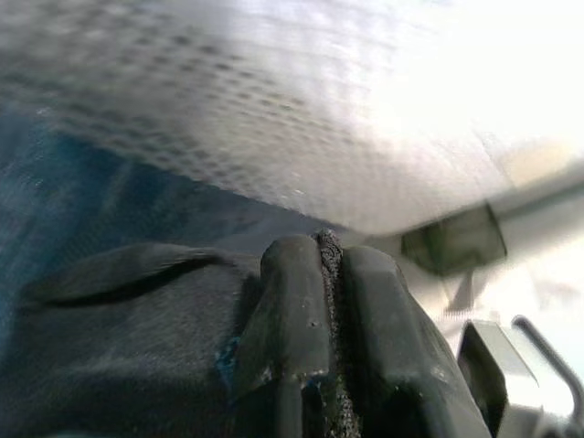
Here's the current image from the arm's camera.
What distance is the point at (109, 48) from the camera at? Use cm. Leave out the unit. -> 10.8
What distance is the point at (307, 84) from the camera at? Use cm. Leave out the unit. -> 13.1
What distance is the point at (176, 169) from the camera at? Use cm. Leave out the unit. -> 17.1
What distance is the point at (568, 70) from the camera at? Use cm. Leave out the unit. -> 15.1
What distance is the point at (215, 45) from the camera at? Use cm. Leave out the unit. -> 11.1
What distance is the point at (289, 254) from the camera at? Use cm. Leave out the unit. -> 7.9
Find the distance between the point at (408, 205) and the camera. Use cm. Leave out the unit. -> 26.0
